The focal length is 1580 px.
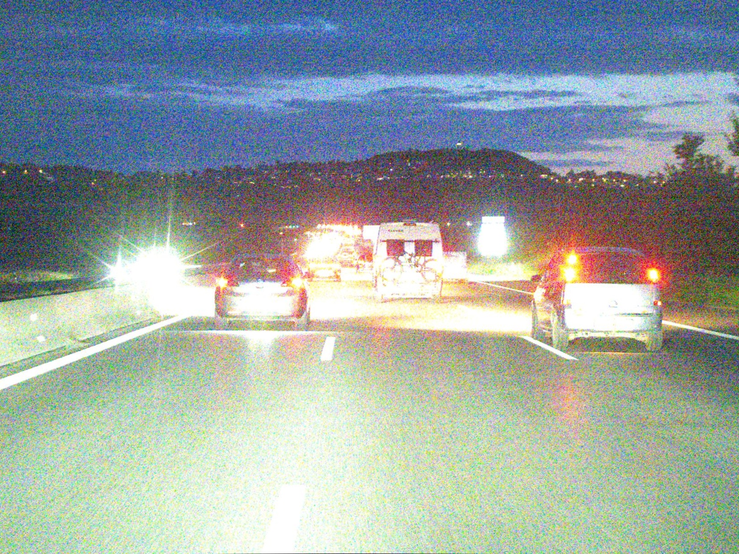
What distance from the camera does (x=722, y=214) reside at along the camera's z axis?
69.9m

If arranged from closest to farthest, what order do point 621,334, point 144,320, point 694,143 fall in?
point 621,334 < point 144,320 < point 694,143

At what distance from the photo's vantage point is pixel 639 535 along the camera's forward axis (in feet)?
28.3

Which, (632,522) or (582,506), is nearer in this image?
(632,522)

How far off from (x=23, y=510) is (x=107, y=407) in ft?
19.5

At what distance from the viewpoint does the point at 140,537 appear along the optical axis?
8465 mm

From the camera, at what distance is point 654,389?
17.7 m

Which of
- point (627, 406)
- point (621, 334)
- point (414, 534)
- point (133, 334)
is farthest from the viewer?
point (133, 334)

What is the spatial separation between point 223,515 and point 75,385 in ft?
28.7

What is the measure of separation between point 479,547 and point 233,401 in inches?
320

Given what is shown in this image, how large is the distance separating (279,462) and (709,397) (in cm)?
693

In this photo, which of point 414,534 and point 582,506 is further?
point 582,506

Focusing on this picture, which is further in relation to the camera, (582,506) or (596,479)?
(596,479)

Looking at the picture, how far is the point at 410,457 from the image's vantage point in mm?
11909

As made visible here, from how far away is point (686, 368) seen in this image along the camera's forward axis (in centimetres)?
2108

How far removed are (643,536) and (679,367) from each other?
12706 millimetres

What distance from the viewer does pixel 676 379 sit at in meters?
19.2

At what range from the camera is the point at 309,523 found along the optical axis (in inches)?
350

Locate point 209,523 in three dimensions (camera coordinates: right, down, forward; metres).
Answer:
(-0.89, 1.37, 8.84)

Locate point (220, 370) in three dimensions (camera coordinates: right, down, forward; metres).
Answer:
(-1.85, 1.16, 19.58)

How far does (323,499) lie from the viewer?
971cm

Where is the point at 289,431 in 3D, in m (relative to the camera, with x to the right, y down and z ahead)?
(-0.68, 1.30, 13.35)

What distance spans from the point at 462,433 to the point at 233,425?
6.63ft
